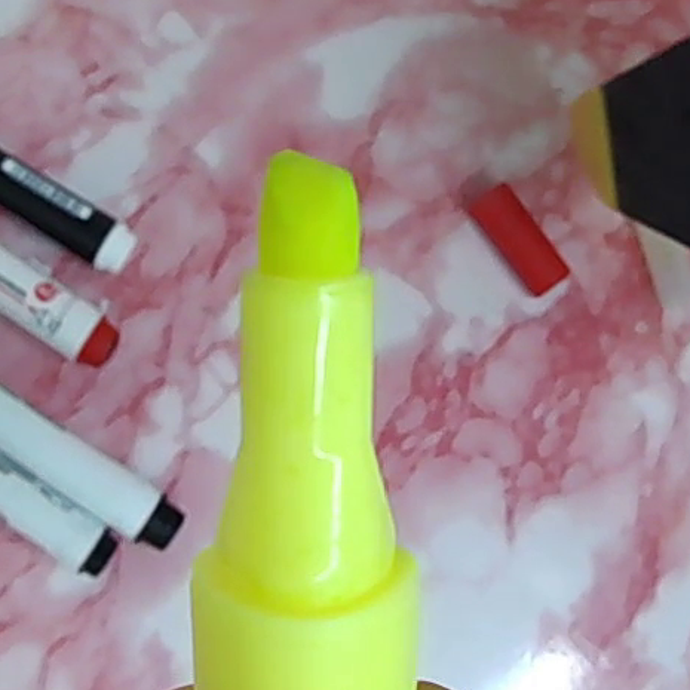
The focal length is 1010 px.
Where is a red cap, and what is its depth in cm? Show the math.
Position in the image: (497, 211)
Edge pixels: (485, 193), (553, 285)
Size in pixels = sqrt((553 - 485)**2 + (285 - 193)**2) = 114 px
Real size ~ 3.7 cm
Distance from the camera = focal length * real size / size in pixels = 1010 * 3.7 / 114 = 32.8 cm
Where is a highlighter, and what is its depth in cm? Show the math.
Position in the image: (306, 595)
Edge pixels: (193, 568), (416, 568)
Size in pixels = 416 - 193 = 223 px
Real size ~ 1.4 cm
Distance from the camera = focal length * real size / size in pixels = 1010 * 1.4 / 223 = 6.3 cm
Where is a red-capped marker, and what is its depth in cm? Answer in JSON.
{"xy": [9, 284], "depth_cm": 26.7}
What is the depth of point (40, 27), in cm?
31.7
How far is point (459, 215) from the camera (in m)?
0.334
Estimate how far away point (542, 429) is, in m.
0.313
